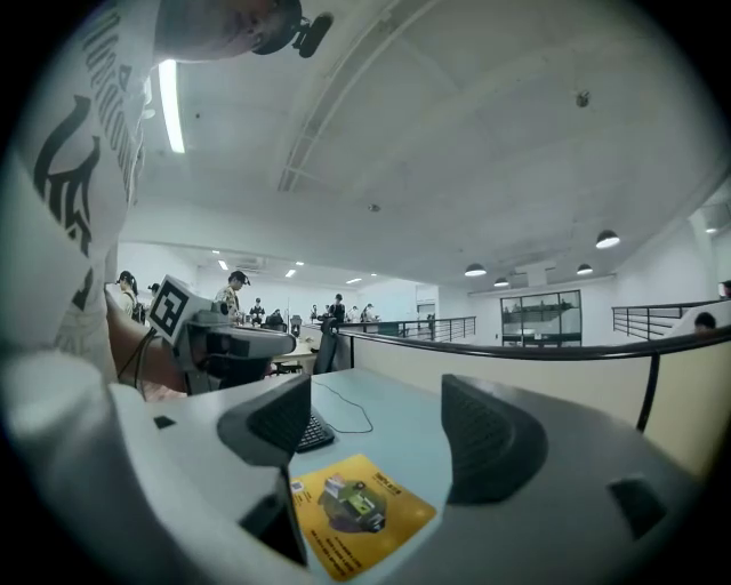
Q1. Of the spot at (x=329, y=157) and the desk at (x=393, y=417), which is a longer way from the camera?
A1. The spot at (x=329, y=157).

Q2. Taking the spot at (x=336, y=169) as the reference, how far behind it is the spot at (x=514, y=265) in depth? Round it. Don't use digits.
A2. Eight feet.

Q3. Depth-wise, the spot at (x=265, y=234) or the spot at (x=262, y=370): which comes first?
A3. The spot at (x=262, y=370).

